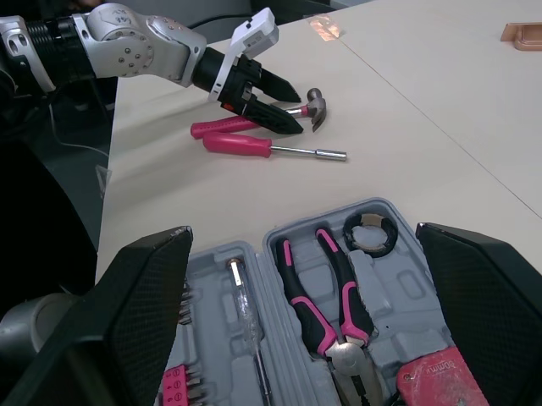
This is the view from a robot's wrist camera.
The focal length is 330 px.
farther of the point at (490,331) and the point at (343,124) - The point at (343,124).
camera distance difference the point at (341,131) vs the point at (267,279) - 0.146 m.
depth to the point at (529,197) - 0.303 m.
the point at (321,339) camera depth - 0.223 m.
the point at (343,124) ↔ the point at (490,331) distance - 0.374 m.
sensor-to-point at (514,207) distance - 0.297 m.
